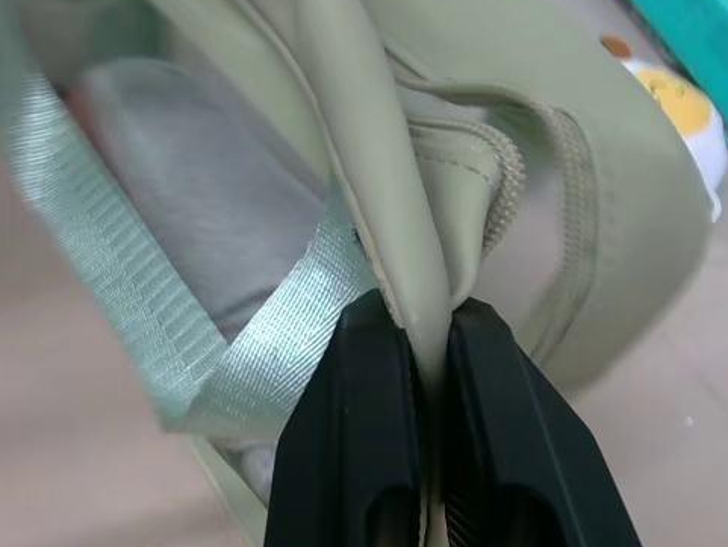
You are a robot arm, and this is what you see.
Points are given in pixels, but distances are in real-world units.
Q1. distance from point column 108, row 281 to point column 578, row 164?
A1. 107 mm

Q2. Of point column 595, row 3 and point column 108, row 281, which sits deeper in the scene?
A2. point column 595, row 3

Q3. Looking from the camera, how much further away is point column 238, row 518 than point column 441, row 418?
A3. 125 mm

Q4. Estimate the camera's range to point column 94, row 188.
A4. 147 mm

